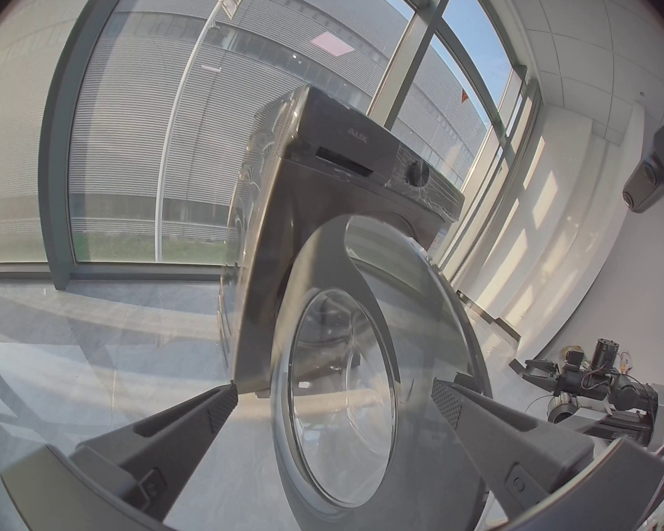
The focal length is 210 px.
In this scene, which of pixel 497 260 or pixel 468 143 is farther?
pixel 497 260

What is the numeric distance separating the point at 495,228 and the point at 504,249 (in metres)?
0.278

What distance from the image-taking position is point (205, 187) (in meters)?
0.851

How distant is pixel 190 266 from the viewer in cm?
99.4

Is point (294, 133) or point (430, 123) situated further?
point (430, 123)

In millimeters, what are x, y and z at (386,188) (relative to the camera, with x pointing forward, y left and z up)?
(411, -112, 159)

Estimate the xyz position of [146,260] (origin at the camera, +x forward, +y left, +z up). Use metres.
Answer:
(0.851, 0.953, 0.044)

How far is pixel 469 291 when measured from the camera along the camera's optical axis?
240.9 cm

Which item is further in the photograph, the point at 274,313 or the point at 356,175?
the point at 274,313

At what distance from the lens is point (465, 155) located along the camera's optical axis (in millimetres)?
1697

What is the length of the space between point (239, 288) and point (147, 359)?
0.531 metres

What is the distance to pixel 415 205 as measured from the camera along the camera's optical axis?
0.482m

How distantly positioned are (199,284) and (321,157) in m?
0.986

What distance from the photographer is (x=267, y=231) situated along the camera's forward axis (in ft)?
1.131

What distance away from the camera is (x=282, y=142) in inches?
11.24

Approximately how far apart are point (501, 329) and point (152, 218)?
348.8cm

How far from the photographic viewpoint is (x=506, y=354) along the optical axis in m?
1.618
